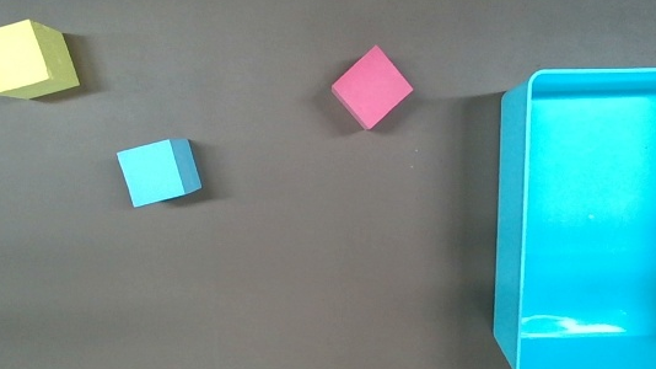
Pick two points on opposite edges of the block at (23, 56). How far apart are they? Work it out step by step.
Real span: about 7.4 cm
Opposite edges: (14, 24), (35, 96)
Span in the image = sqrt((35 - 14)^2 + (96 - 24)^2) = 75 px
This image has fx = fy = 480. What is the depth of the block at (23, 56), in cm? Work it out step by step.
Distance from the camera = focal length * real span / span in the image = 480 * 7.4 / 75 = 47.4 cm
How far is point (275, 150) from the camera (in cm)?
55.3
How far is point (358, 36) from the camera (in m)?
0.53
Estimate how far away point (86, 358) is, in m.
0.60
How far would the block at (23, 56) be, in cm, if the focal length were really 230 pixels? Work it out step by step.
Distance from the camera = focal length * real span / span in the image = 230 * 7.4 / 75 = 22.7 cm
